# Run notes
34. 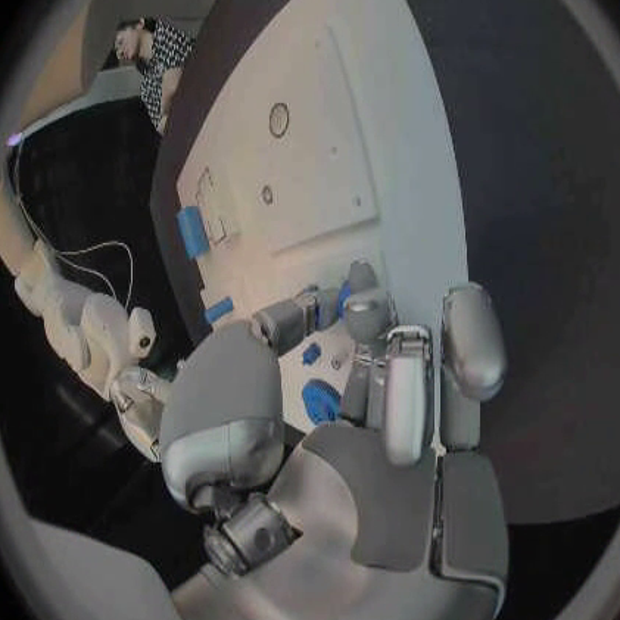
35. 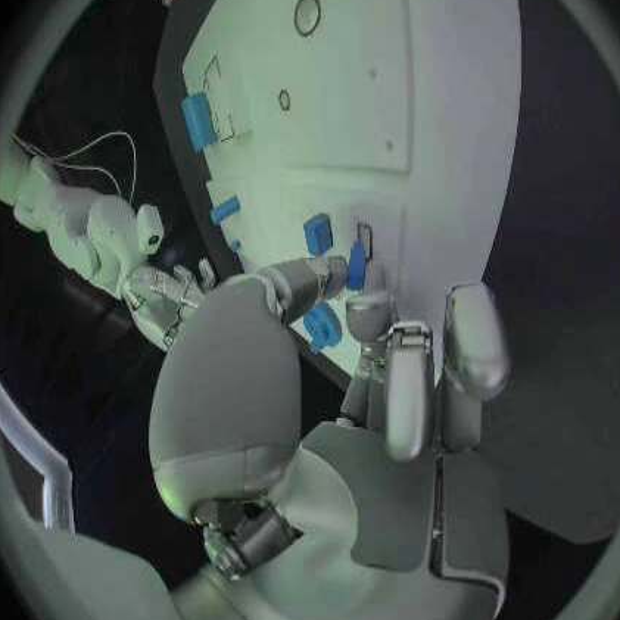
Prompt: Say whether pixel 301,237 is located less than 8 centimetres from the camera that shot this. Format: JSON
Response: {"estimate": false}

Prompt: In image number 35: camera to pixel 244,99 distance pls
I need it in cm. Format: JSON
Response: {"estimate_cm": 13.9}

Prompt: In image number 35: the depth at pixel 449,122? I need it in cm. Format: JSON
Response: {"estimate_cm": 6.2}

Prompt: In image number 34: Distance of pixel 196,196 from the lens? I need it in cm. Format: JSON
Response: {"estimate_cm": 24.7}

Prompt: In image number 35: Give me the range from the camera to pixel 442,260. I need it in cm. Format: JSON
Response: {"estimate_cm": 10.0}

